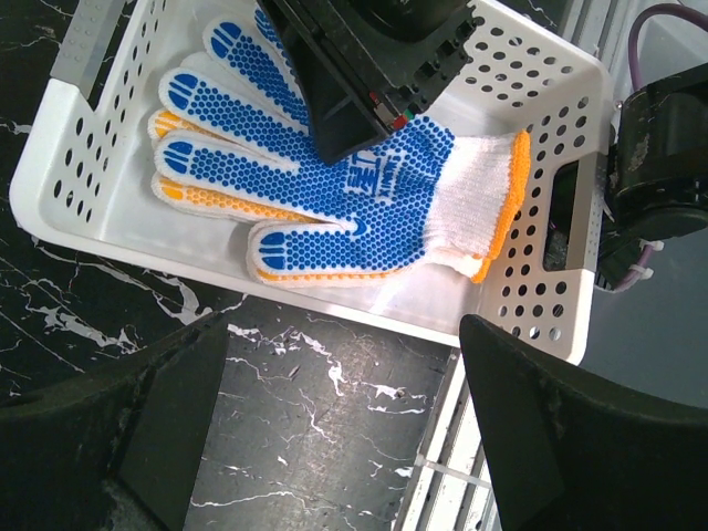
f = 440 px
- With a reach of 40 centimetres from the fingertips, would the gripper be able to touch the blue-dotted glove without moving the arm?
= Yes.
- In the photo, is the blue-dotted glove further right or further left than the basket at pixel (80, 193)?
= right
